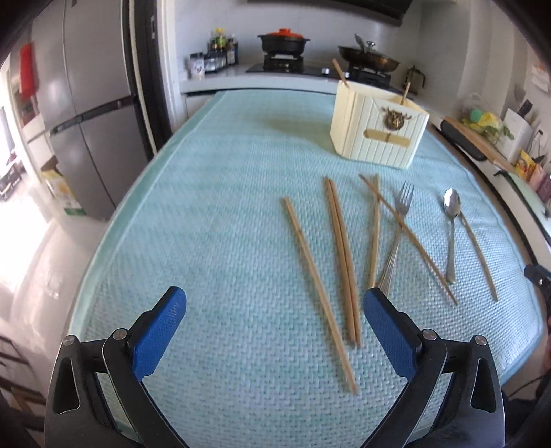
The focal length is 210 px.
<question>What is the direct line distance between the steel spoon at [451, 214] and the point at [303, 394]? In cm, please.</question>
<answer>Best guess: 34.4 cm.</answer>
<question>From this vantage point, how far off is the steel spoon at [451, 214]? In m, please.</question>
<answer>0.264 m or so.</answer>
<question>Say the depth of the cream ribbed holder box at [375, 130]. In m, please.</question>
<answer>Approximately 0.297 m.</answer>
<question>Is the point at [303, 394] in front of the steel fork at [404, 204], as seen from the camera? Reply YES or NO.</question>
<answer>YES</answer>
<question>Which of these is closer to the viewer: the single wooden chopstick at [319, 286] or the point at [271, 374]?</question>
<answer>The point at [271, 374] is closer.</answer>
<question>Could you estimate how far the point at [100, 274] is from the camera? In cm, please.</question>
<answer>I'd say 18.2 cm.</answer>
